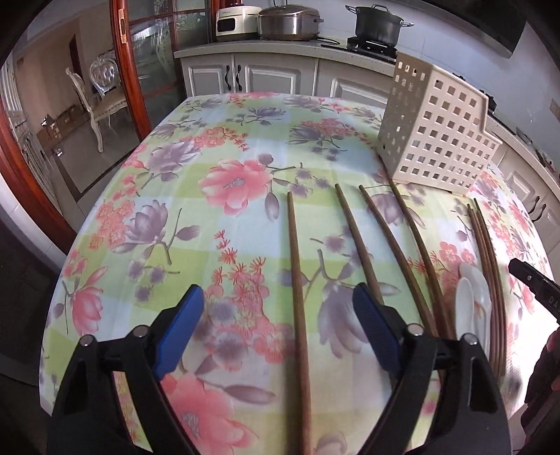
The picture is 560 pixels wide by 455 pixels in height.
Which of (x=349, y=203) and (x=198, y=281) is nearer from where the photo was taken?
(x=198, y=281)

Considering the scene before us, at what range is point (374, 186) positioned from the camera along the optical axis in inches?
8.80

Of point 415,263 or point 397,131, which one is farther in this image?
point 397,131

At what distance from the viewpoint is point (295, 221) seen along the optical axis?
0.190m

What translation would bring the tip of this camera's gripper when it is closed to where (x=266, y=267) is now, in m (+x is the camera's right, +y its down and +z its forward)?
(-0.009, -0.007, 0.033)

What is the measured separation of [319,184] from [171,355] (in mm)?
200

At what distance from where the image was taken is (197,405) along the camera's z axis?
0.099 m

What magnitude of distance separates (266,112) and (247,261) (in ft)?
0.915

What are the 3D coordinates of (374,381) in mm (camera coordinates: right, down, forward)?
(66, 104, 111)

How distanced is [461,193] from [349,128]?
20.3 cm

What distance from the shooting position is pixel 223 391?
10.8 centimetres

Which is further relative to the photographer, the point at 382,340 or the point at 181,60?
the point at 181,60

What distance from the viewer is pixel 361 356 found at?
0.404 ft

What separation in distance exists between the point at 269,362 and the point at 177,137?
12.40 inches

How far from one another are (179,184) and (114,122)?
3.245 m

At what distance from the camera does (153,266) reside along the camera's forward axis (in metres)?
0.159

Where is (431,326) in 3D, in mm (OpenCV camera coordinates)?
(123, 77, 129)

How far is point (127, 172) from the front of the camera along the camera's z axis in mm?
236

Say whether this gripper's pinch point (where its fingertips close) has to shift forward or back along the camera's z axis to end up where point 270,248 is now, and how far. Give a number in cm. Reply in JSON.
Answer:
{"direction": "forward", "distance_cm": 4.3}

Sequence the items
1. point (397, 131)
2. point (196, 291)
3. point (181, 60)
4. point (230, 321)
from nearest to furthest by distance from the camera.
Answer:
1. point (196, 291)
2. point (230, 321)
3. point (397, 131)
4. point (181, 60)

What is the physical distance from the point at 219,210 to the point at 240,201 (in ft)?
0.074

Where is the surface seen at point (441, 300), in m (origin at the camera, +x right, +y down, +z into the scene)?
(0.140, 0.060, 0.140)

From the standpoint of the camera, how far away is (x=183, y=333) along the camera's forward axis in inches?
3.38

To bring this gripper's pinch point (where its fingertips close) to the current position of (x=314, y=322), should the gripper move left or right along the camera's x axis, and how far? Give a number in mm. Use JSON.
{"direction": "right", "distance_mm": 25}

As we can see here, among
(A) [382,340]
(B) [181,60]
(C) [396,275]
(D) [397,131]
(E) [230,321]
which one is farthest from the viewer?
(B) [181,60]

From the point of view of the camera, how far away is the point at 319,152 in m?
0.257

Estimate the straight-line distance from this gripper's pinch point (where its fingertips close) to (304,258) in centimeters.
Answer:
4.5
